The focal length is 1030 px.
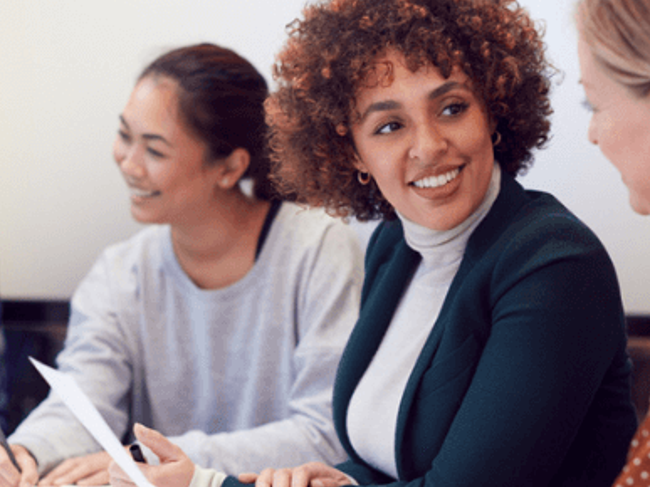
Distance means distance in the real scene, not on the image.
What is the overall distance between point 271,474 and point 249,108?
1.26 metres

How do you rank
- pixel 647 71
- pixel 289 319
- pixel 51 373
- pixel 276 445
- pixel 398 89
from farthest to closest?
1. pixel 289 319
2. pixel 276 445
3. pixel 398 89
4. pixel 51 373
5. pixel 647 71

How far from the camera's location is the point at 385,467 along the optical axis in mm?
1605

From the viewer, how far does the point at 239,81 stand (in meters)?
2.53

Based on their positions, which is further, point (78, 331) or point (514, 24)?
point (78, 331)

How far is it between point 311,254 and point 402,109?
0.74 meters

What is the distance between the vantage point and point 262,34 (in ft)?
10.4

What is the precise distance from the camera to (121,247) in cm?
252

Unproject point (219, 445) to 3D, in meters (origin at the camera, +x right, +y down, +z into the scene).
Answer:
(-0.19, 0.37, 1.90)

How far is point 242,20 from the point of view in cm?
317

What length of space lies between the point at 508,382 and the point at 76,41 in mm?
2245

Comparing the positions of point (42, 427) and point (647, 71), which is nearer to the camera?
point (647, 71)

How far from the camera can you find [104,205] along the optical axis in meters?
3.22

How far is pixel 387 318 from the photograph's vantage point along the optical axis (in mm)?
1726

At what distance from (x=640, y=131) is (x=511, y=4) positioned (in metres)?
0.84

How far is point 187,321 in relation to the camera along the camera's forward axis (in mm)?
2412

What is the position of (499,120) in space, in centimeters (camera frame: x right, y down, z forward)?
(31, -22, 180)

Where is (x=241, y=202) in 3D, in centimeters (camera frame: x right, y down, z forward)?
(-20, -10, 248)

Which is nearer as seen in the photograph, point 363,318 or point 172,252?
point 363,318

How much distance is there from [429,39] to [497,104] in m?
0.18

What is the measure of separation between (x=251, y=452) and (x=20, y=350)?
4.64 ft

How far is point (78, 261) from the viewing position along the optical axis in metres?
3.21

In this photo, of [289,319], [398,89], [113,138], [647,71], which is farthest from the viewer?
[113,138]
